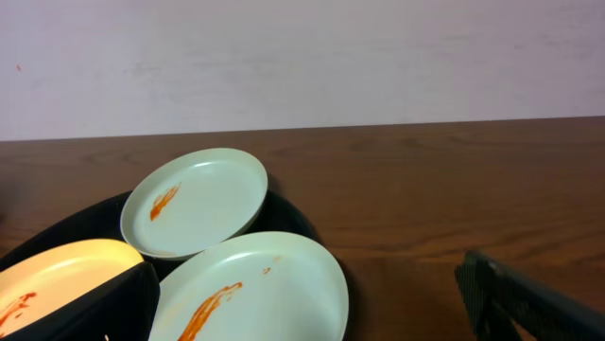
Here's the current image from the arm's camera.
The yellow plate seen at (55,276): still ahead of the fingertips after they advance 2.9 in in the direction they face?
Yes.

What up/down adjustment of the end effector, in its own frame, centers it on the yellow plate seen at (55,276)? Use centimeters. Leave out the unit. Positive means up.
-16.6

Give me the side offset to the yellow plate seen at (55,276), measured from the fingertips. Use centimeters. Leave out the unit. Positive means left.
26.1

